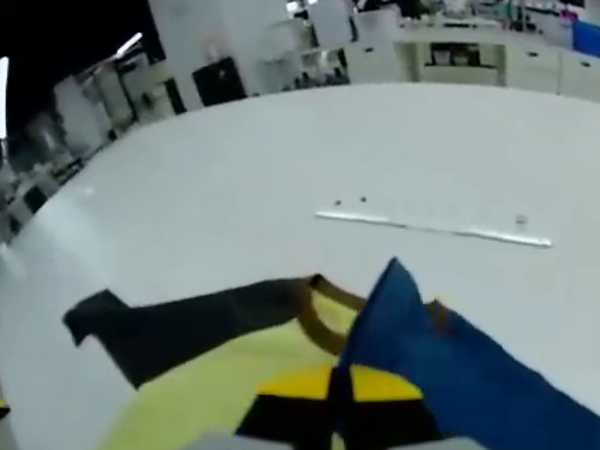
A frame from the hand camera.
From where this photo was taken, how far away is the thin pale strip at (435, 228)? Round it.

It's 31 centimeters away.

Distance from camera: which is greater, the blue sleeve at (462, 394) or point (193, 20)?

Point (193, 20) is farther.

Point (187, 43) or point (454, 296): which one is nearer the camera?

The closer one is point (454, 296).

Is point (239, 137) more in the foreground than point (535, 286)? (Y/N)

N.

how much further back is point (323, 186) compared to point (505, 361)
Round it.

26 centimeters more distance.

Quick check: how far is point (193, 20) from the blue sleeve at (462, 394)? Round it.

Best guess: 303 centimeters.

